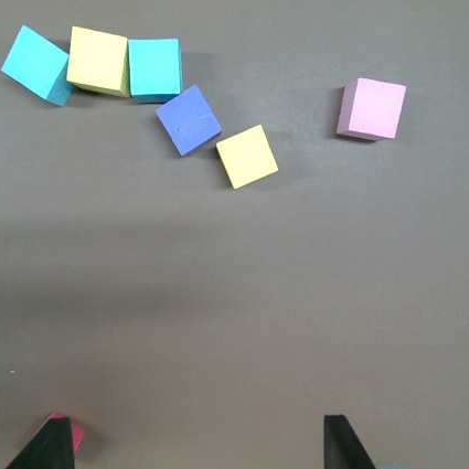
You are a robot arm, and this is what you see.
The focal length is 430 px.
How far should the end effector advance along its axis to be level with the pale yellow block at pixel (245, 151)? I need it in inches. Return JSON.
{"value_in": 15.3}
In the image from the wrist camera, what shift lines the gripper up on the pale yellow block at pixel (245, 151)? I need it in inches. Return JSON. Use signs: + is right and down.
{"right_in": 1.4, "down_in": -6.3}
